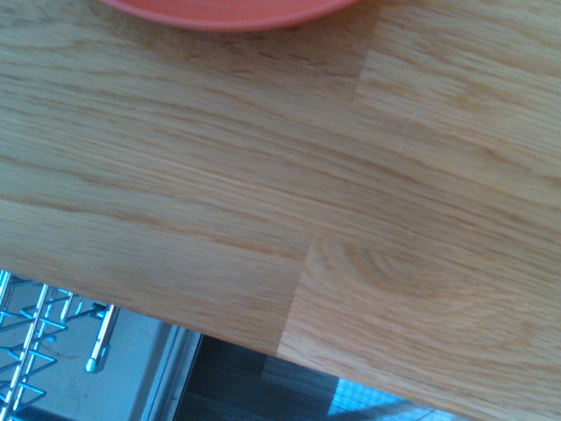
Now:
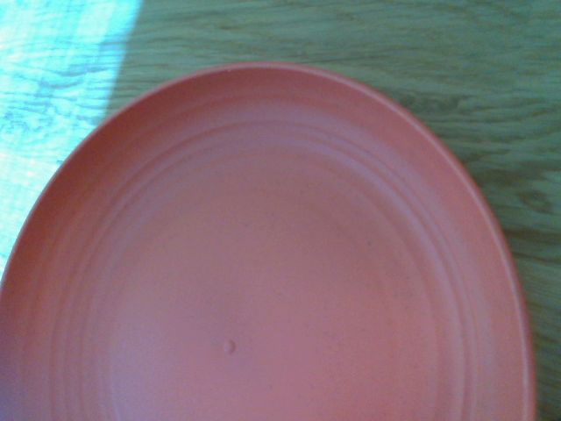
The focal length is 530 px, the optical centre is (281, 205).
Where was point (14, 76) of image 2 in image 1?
out of view
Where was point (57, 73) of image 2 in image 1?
out of view
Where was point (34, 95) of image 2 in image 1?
out of view
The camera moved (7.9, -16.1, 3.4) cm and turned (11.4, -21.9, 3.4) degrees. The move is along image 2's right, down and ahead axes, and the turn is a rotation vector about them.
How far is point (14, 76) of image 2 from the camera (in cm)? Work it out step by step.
Same point in image 1: out of view, so can't triangulate
Estimated depth ≈ 28.4 cm
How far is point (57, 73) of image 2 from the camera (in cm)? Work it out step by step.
Same point in image 1: out of view, so can't triangulate
Estimated depth ≈ 27.0 cm
